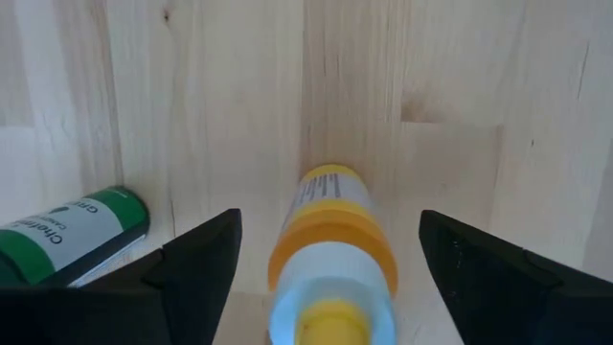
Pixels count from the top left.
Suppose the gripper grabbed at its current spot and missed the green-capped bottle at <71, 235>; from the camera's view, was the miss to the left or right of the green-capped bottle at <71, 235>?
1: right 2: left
1
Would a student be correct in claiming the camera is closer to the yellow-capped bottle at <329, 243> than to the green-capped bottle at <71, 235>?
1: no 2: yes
2
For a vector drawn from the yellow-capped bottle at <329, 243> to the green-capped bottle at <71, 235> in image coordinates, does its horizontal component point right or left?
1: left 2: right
1
